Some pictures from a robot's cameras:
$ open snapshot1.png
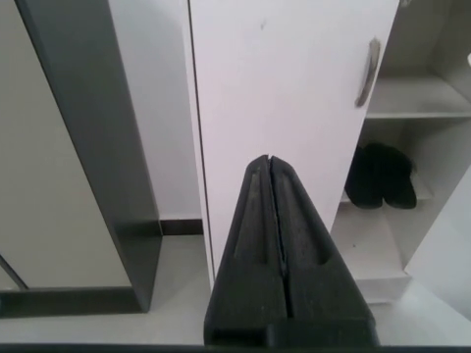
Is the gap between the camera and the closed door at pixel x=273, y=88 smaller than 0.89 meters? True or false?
true
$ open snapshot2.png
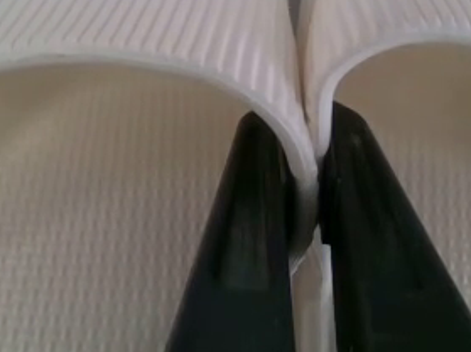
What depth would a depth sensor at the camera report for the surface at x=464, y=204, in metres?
0.155 meters
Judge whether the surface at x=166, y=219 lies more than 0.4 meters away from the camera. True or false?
false
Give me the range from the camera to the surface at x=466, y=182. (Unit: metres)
0.157 meters
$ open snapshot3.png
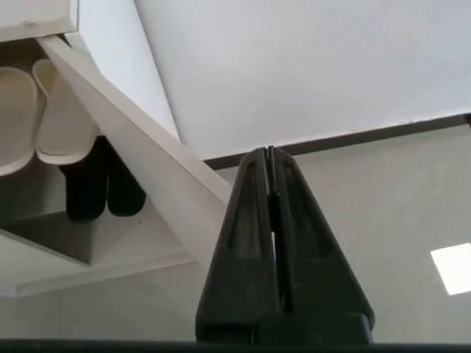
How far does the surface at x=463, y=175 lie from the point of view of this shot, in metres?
1.066 meters
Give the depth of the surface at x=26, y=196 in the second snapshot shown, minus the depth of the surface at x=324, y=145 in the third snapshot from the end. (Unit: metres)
-0.384 meters
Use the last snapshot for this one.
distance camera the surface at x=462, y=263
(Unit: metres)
0.951 meters
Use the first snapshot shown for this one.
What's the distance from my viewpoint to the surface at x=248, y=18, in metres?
0.409 meters
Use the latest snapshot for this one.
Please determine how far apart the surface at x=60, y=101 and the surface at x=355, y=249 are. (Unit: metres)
0.887 meters
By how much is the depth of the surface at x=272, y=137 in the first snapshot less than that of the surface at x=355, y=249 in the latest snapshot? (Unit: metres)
0.467 meters
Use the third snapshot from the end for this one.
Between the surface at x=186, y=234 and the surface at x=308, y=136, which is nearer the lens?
the surface at x=308, y=136
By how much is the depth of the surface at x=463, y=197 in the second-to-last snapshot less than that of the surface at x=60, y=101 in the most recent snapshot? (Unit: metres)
0.352 meters
